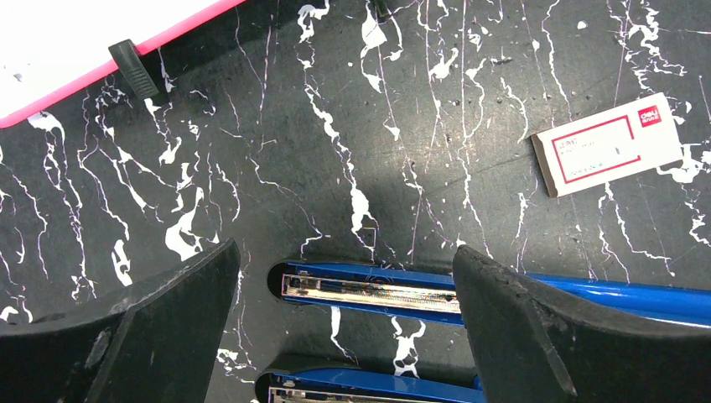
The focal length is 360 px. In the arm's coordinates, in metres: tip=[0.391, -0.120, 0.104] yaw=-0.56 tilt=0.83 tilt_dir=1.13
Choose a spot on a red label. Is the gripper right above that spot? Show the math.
Red label: at (650, 117)
Going straight down, the gripper lands at: (362, 225)
Gap right in the picture ~ 0.161 m
Gap up in the picture ~ 0.063 m
Picture right, in the arm's axes = (cos(yaw), sin(yaw)) = (cos(-0.56), sin(-0.56)) = (0.847, -0.531)
Picture up, in the arm's axes = (-sin(yaw), cos(yaw)) = (0.531, 0.847)
Move = gap right * picture right + gap up * picture up = 0.161 * (0.847, -0.531) + 0.063 * (0.531, 0.847) = (0.170, -0.032) m
Target = tip + move = (0.391, -0.120) + (0.170, -0.032) = (0.561, -0.152) m
Length of the move = sqrt(0.170**2 + (-0.032)**2) = 0.173 m
Lined up (within 0.02 m)? 0.173 >= 0.02, so no
